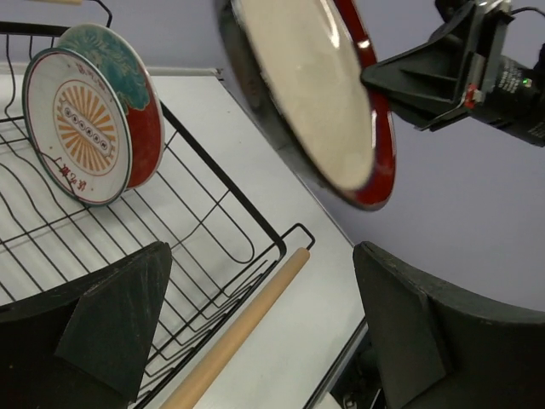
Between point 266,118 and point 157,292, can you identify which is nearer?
point 157,292

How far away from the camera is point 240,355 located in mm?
493

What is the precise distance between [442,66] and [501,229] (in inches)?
21.17

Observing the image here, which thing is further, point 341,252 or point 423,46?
point 341,252

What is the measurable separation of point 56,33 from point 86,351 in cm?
50.1

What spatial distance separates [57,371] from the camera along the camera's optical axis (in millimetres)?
71

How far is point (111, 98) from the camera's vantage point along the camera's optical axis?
379mm

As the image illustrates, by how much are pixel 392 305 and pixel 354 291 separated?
0.663 meters

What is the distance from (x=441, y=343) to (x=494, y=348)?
0.018 m

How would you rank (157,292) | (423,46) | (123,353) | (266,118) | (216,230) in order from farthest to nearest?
1. (216,230)
2. (423,46)
3. (266,118)
4. (157,292)
5. (123,353)

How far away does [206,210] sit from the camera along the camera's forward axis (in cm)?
61.3

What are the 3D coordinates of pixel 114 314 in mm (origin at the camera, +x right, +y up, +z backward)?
(-47, -31, -96)

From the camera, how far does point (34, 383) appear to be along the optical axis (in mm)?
66

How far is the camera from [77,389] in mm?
79

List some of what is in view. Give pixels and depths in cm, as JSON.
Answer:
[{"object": "red teal-floral plate", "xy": [140, 94], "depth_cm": 40.4}, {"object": "white-orange sunburst plate", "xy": [85, 128], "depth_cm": 42.9}]

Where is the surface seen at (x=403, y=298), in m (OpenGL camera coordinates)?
(0.036, -0.025, -0.094)

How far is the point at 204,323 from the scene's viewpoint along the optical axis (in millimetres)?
486

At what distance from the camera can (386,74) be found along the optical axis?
0.931ft
